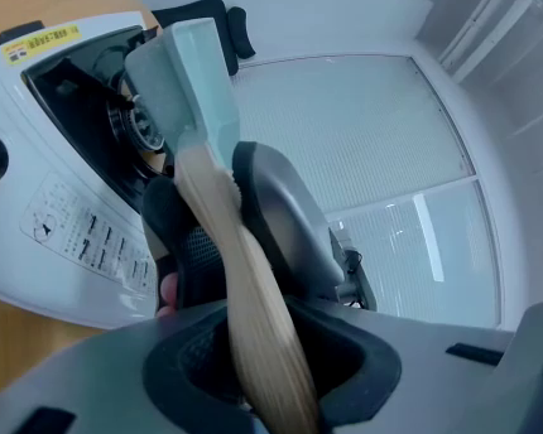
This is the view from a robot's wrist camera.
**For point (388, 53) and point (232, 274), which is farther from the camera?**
Point (388, 53) is more distant.

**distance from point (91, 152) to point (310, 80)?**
Somewhere around 126.5 cm.

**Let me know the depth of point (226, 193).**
6.6 cm.

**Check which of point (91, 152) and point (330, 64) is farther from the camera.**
Point (330, 64), by depth.

